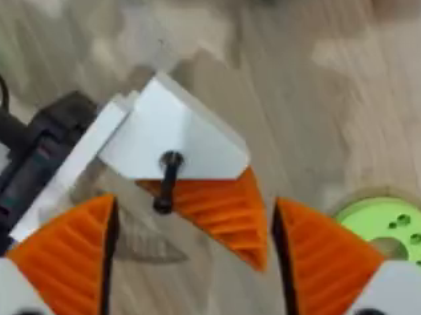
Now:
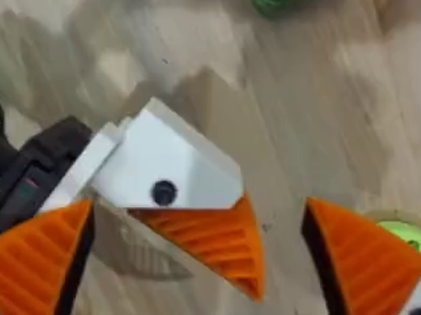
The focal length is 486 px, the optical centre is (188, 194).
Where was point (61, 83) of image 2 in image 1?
[58, 64]
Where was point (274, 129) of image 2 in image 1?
[269, 108]
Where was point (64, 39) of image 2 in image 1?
[60, 20]
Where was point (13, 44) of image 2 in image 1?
[9, 26]
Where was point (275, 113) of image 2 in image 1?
[270, 92]
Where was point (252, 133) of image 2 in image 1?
[248, 112]
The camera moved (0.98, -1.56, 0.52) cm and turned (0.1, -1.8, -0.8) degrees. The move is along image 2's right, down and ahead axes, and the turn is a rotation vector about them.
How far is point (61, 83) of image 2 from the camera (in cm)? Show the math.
Match in image 1: (58, 64)
Lens distortion: small
Without the rotation = (58, 64) rotated by (-0.1, 1.8, 0.8) degrees = (76, 64)
Shift in y = 64 − 83 = -19 px
Pixels from centre = 64 − 194 = -130 px
Depth = (focal length × move down − pixels from centre × move ahead) ÷ shift = (486 × (-1.56) − (-130) × 0.52) ÷ (-19) = (-758.16 − (-67.6)) ÷ (-19) = -690.56 ÷ (-19) = 36.3 cm
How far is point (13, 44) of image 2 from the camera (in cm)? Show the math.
Match in image 1: (9, 26)
Lens distortion: small
Without the rotation = (9, 26) rotated by (-0.1, 1.8, 0.8) degrees = (29, 26)
Shift in y = 26 − 44 = -18 px
Pixels from centre = 26 − 194 = -168 px
Depth = (focal length × move down − pixels from centre × move ahead) ÷ shift = (486 × (-1.56) − (-168) × 0.52) ÷ (-18) = (-758.16 − (-87.36)) ÷ (-18) = -670.8 ÷ (-18) = 37.3 cm
